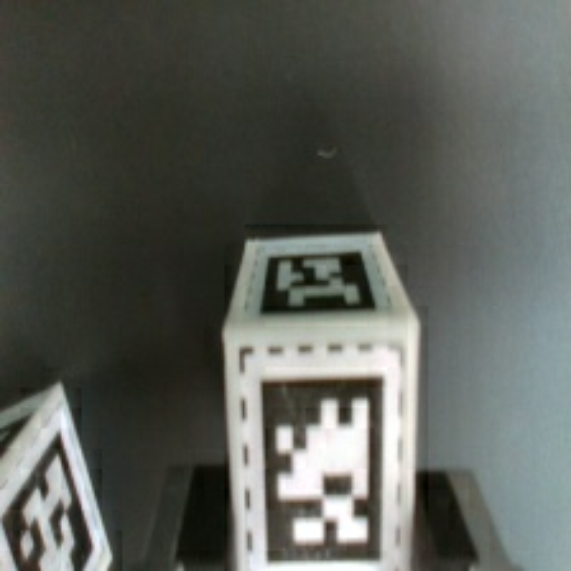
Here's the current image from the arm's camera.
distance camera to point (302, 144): 89mm
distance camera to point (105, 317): 97mm
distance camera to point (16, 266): 96mm
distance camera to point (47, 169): 92mm
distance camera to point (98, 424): 102mm
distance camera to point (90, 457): 104mm
